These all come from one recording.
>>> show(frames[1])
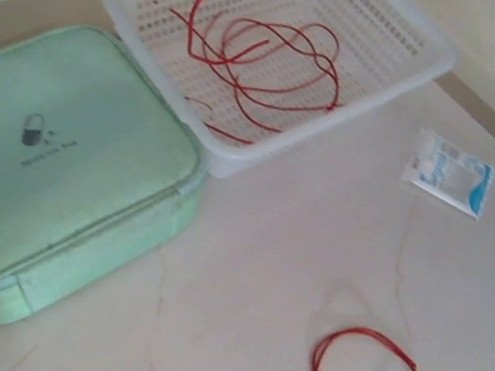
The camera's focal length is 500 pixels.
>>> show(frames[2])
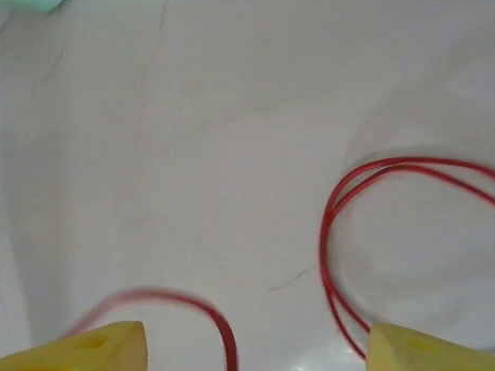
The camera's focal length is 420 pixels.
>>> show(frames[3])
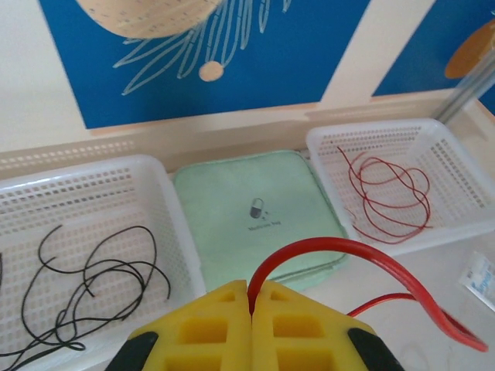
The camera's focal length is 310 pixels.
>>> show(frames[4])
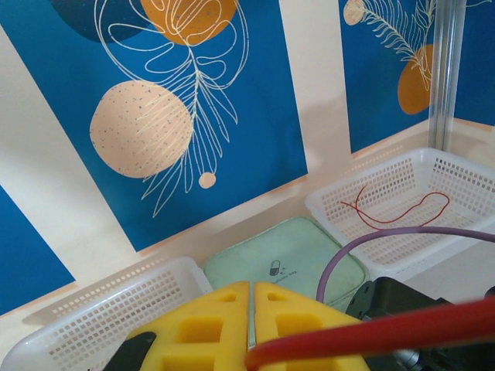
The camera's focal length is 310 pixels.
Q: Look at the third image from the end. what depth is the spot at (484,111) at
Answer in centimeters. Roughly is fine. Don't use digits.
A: sixteen centimetres
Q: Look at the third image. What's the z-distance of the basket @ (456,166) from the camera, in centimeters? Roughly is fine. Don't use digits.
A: sixty-four centimetres
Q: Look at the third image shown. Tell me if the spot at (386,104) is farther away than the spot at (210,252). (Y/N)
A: Y
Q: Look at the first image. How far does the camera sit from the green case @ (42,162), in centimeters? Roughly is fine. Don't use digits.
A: forty-two centimetres
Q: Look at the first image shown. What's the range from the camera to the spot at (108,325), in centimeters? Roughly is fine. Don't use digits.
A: forty-four centimetres
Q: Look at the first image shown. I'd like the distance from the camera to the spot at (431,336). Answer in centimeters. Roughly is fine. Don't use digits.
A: fifty-two centimetres
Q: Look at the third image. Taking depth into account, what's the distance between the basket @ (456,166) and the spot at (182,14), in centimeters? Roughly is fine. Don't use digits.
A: sixty-one centimetres
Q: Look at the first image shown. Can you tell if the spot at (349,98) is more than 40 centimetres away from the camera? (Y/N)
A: Y
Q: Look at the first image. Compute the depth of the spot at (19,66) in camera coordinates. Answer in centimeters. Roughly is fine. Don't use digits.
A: forty-seven centimetres
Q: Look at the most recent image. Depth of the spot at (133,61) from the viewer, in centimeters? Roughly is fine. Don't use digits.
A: forty-eight centimetres
